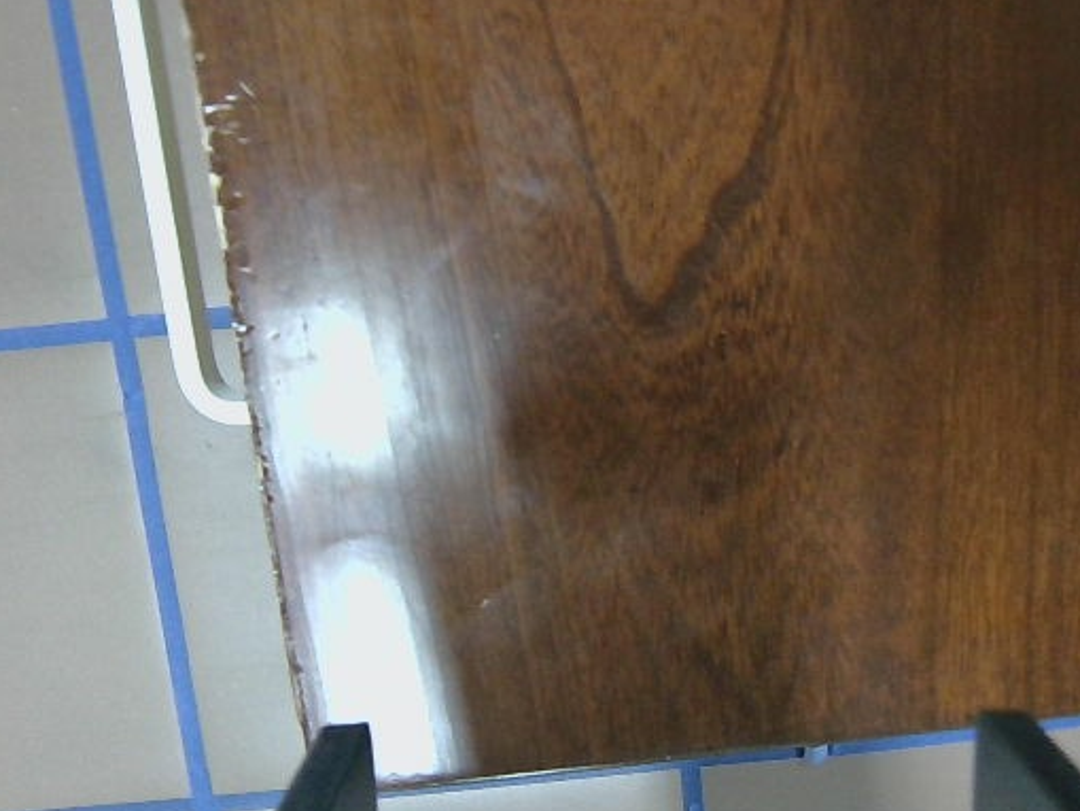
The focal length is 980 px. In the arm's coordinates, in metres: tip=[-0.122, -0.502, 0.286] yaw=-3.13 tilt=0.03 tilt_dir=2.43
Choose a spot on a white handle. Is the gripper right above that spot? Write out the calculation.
White handle: at (206, 391)
Spot straight below the gripper: (635, 566)
Offset right in the picture ≈ -0.124 m
Offset up in the picture ≈ 0.041 m
Picture right, in the arm's axes = (cos(yaw), sin(yaw)) = (cos(-3.13), sin(-3.13)) = (-1.000, -0.012)
Picture up, in the arm's axes = (-sin(yaw), cos(yaw)) = (0.012, -1.000)
Move = offset right · picture right + offset up · picture up = -0.124 · (-1.000, -0.012) + 0.041 · (0.012, -1.000) = (0.124, -0.040) m
Goal = tip + move = (-0.122, -0.502) + (0.124, -0.040) = (0.002, -0.542) m
Distance to move = √(0.124² + (-0.040)²) = 0.130 m
Lined up (within 0.02 m)? 0.130 ≥ 0.02, so no
